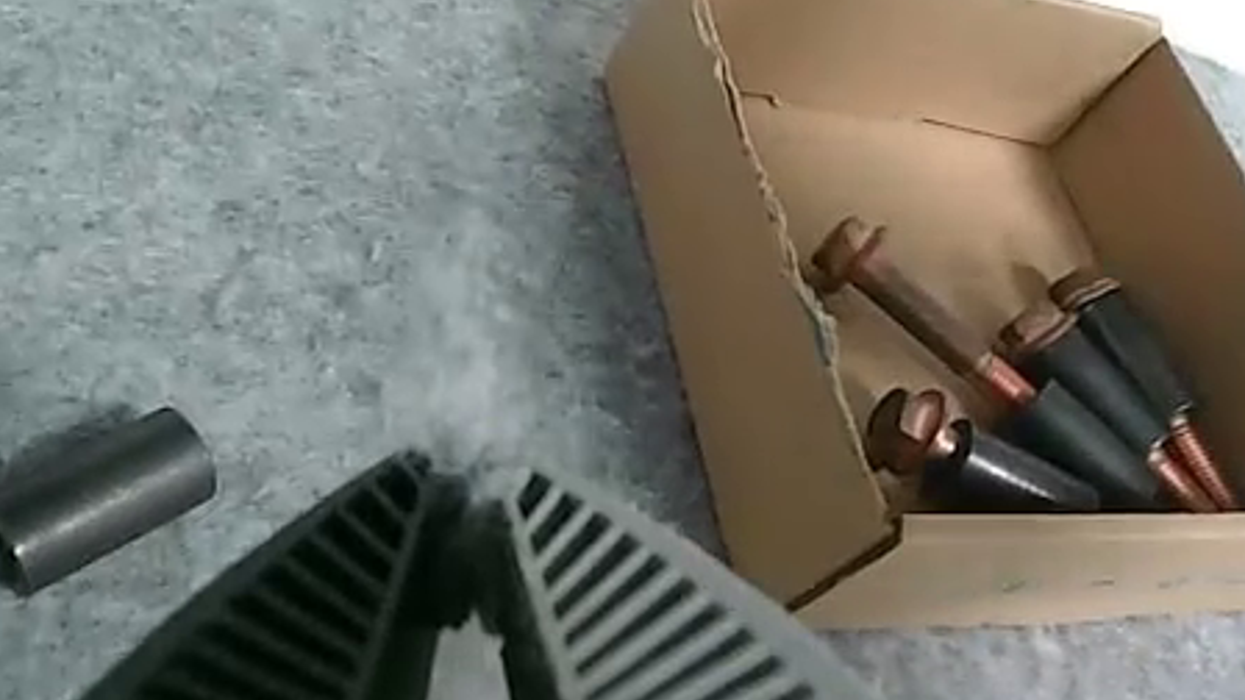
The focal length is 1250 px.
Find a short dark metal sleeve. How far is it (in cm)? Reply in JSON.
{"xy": [51, 520], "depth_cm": 19.6}
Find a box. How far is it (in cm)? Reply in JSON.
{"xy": [1026, 131], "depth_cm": 36.8}
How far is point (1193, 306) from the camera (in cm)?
32.8
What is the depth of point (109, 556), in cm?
20.8
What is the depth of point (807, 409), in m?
0.228
